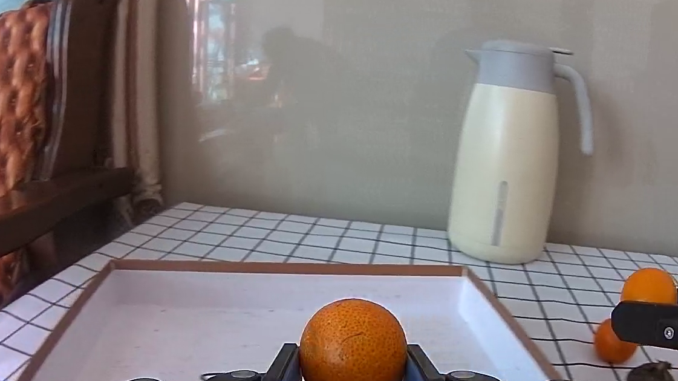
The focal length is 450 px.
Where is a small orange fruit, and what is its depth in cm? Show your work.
Position in the image: (351, 345)
Edges: (299, 354), (406, 354)
Size in the image = 406 - 299 = 107 px
Actual size ≈ 3.3 cm
Distance = focal length · actual size / size in the image = 450 · 3.3 / 107 = 13.9 cm
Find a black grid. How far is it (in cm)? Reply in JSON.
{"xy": [579, 293], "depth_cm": 47.4}
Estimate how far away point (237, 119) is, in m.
0.69
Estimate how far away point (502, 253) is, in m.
0.54
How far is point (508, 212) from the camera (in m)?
0.52
